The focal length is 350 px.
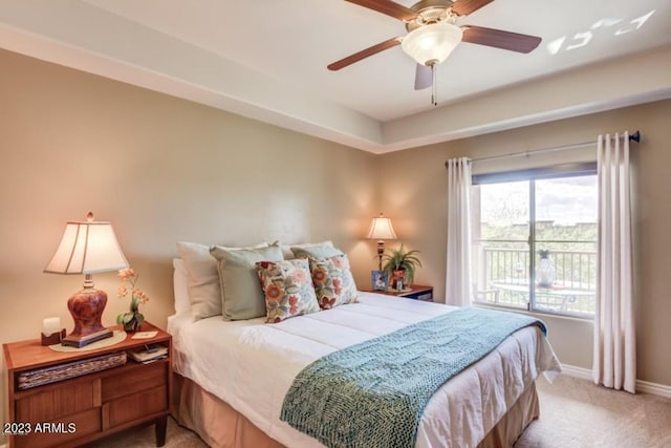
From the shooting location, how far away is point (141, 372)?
1.98m

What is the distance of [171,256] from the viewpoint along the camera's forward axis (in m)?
2.66

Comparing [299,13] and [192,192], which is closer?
[299,13]

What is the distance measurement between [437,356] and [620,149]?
8.42ft

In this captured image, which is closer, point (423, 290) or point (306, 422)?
point (306, 422)

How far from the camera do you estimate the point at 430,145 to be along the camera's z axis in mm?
4141

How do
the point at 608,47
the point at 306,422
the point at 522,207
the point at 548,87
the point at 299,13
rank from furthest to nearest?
the point at 522,207 → the point at 548,87 → the point at 608,47 → the point at 299,13 → the point at 306,422

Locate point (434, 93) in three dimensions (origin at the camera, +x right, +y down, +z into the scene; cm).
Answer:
(92, -121, 327)

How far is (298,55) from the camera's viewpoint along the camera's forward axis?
261cm

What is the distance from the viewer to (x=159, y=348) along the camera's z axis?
211 cm

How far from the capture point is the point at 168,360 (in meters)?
2.09

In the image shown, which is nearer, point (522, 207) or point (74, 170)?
point (74, 170)

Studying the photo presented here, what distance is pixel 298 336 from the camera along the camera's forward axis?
1.97 metres

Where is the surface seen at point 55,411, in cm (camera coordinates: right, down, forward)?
(-135, 90, 170)

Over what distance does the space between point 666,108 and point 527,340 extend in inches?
89.0

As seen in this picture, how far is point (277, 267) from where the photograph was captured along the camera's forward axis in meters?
2.41

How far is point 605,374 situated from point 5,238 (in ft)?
14.2

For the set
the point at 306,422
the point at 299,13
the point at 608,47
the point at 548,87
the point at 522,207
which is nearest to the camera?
the point at 306,422

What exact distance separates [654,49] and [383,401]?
10.3ft

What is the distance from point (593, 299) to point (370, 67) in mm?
2821

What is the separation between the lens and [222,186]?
300 cm

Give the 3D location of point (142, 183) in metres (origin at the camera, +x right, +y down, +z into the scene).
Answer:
(-1.39, -0.29, 2.53)

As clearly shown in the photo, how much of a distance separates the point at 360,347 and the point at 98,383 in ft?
4.48
